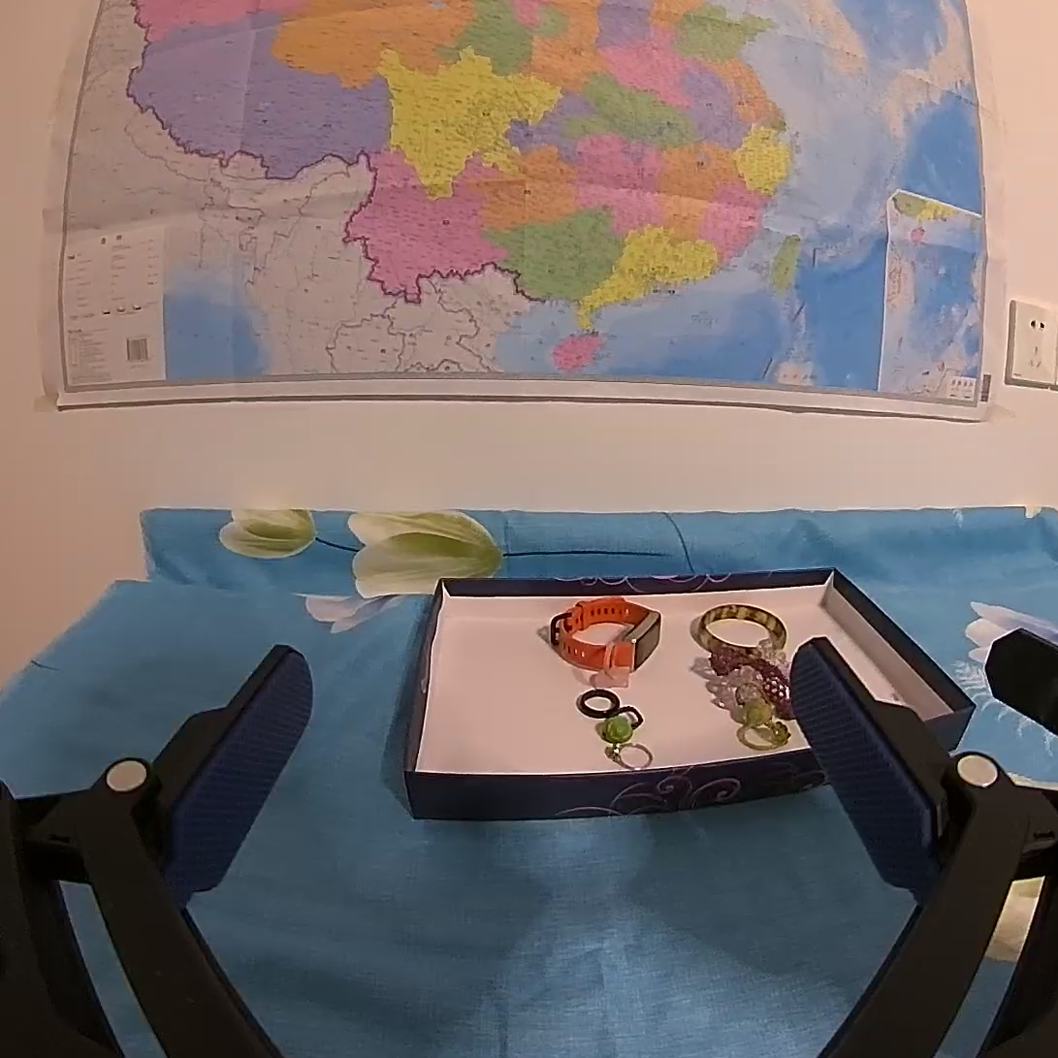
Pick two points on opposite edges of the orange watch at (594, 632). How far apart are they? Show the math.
True size ≈ 6.8 cm
Endpoints: (550, 627), (657, 641)
Size in the image = √((657 − 550)² + (641 − 627)²) = 108 px
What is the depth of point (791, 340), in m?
0.463
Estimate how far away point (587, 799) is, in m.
0.233
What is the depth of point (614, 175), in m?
0.417
